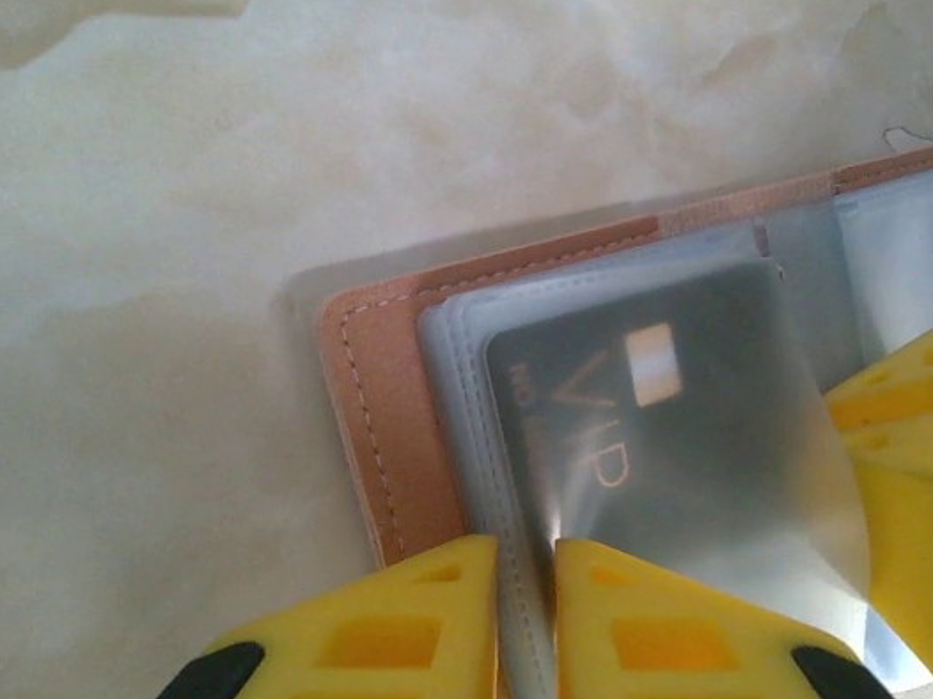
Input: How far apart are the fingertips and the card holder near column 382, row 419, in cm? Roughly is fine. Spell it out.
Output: three centimetres
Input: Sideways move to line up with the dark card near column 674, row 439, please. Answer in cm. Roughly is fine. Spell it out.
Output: two centimetres to the right
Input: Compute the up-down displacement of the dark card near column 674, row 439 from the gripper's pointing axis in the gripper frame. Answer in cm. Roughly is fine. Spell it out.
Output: one centimetre up
